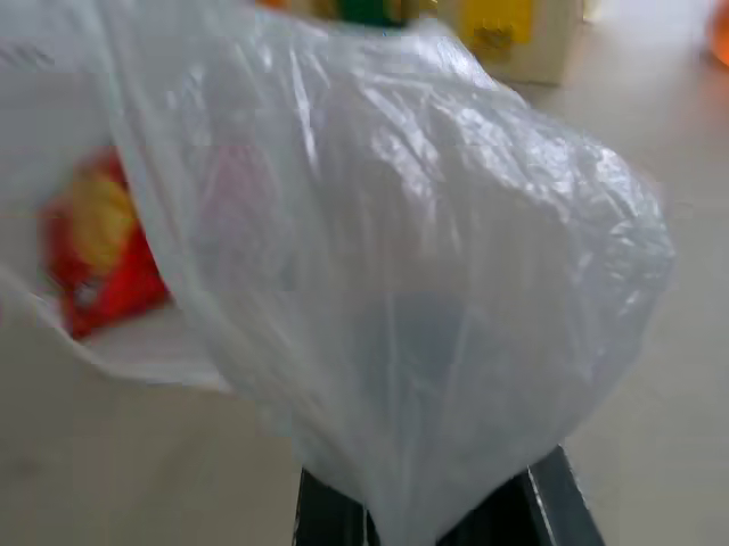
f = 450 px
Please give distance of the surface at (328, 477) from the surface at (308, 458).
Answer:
Around 4 millimetres, point to point.
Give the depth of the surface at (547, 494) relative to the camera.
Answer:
About 58 millimetres from the camera.
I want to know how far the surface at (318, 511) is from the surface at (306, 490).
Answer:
3 millimetres or so.
